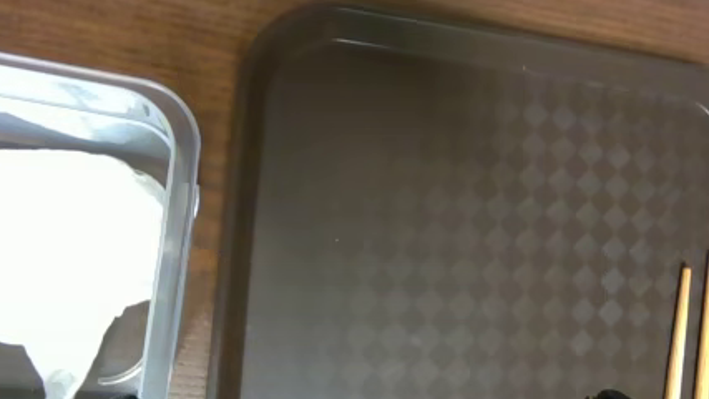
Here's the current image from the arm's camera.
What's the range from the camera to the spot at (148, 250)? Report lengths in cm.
Approximately 23.2 centimeters.
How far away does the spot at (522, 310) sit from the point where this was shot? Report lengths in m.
Roughly 0.281 meters.
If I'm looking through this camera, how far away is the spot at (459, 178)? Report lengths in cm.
Depth: 28.3 centimeters.
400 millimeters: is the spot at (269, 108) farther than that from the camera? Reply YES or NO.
NO
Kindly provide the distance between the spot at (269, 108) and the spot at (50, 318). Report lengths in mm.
134 millimeters or so.
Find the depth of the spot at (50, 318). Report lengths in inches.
8.5 inches from the camera.
